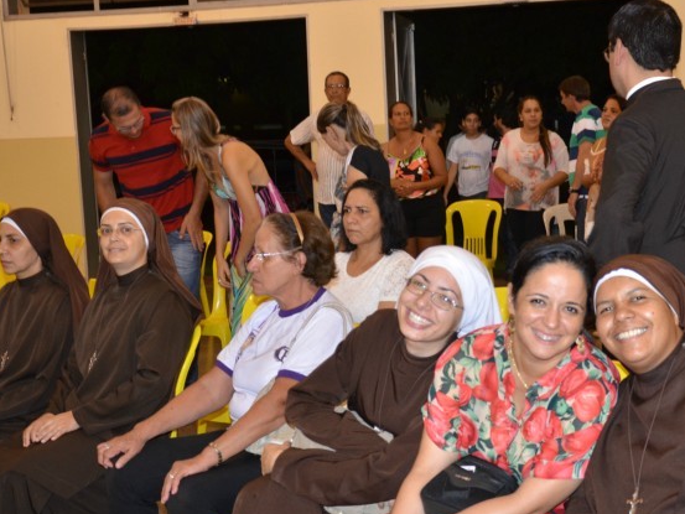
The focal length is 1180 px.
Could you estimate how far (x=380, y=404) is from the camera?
308cm

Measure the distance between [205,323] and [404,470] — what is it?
2931mm

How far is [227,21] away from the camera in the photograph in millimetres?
10744

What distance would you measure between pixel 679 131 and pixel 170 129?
3674 millimetres

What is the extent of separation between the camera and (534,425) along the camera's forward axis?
2627 millimetres

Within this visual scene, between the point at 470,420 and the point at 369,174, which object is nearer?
the point at 470,420

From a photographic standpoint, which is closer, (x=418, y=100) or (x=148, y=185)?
(x=148, y=185)

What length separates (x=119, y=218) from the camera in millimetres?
3987

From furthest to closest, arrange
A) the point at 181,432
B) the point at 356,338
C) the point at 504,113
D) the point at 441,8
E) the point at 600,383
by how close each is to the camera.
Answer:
the point at 504,113
the point at 441,8
the point at 181,432
the point at 356,338
the point at 600,383

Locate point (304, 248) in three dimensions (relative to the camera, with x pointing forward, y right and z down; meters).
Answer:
(3.66, -0.12, -0.03)

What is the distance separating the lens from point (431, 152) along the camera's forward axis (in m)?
8.19

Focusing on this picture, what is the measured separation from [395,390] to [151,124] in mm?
3758

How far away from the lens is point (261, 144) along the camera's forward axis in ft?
42.1

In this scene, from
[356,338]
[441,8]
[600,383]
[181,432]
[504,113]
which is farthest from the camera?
[504,113]

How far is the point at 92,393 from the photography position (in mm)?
3948

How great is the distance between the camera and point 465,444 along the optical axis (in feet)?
9.04

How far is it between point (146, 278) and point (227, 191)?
1564mm

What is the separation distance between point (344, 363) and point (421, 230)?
4.98 m

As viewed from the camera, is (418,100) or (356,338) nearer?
(356,338)

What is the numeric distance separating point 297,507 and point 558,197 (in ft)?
21.1

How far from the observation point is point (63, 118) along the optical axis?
1138 centimetres

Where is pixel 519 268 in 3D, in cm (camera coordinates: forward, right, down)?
(274, 41, 3)

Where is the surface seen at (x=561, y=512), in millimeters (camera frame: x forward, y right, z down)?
(2789, 525, 612)
